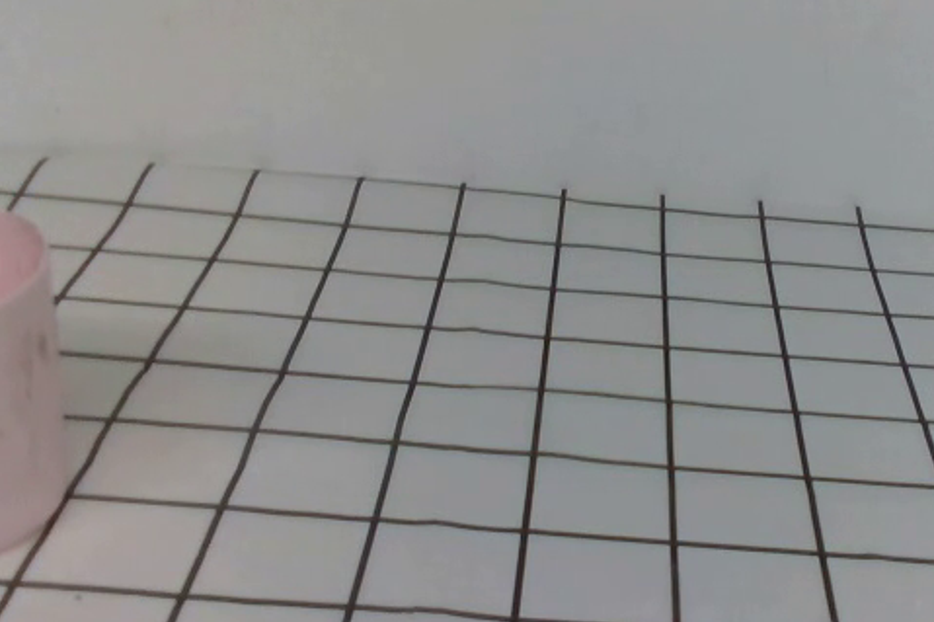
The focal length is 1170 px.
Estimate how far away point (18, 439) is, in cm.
34.5
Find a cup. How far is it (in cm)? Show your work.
Location: (22, 383)
Edges: (24, 221), (24, 537)
Size in pixels = 537 - 221 = 316 px
True size ≈ 9.6 cm
Distance from the camera = focal length × true size / size in pixels = 1170 × 9.6 / 316 = 35.5 cm
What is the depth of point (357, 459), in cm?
41.5
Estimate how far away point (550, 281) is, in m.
0.53
